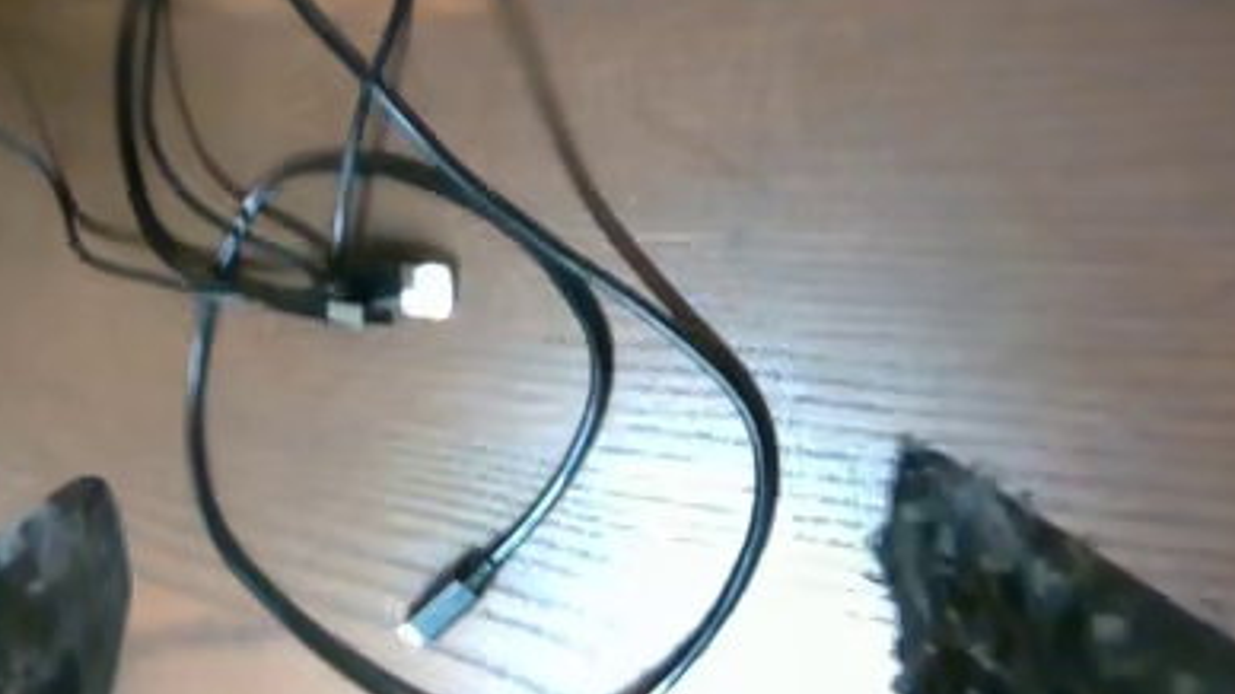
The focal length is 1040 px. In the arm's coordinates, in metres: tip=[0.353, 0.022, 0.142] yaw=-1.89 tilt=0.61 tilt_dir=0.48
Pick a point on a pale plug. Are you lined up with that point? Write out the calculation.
Pale plug: pixel (421, 294)
Where the gripper would land if it went straight down: (788, 344)
Gap right in the image ≈ -0.096 m
Gap up in the image ≈ 0.006 m
Image right, in the arm's axes = (cos(yaw), sin(yaw)) = (cos(-1.89), sin(-1.89)) = (-0.314, -0.949)
Image up, in the arm's axes = (-sin(yaw), cos(yaw)) = (0.949, -0.314)
Move = gap right · image right + gap up · image up = -0.096 · (-0.314, -0.949) + 0.006 · (0.949, -0.314) = (0.036, 0.089) m
Goal = tip + move = (0.353, 0.022) + (0.036, 0.089) = (0.389, 0.111) m
Length of the move = √(0.036² + 0.089²) = 0.096 m
Lined up (within 0.02 m)? 0.096 ≥ 0.02, so no
